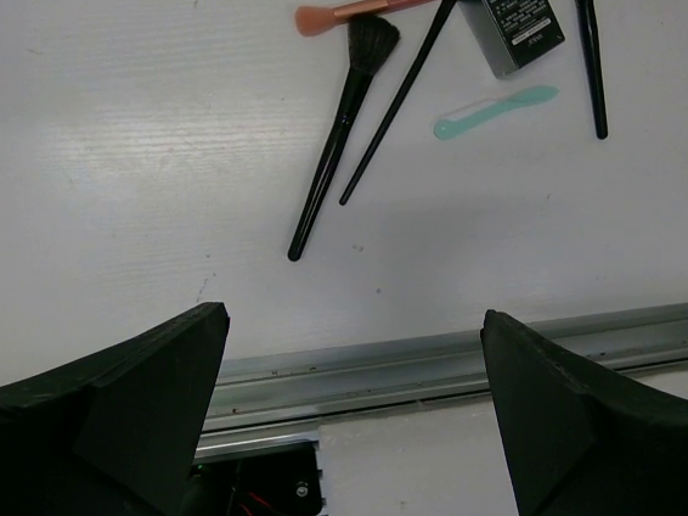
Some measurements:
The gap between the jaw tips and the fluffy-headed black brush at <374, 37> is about 26 cm.
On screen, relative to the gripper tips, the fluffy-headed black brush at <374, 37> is higher.
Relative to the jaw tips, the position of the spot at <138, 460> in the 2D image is lower.
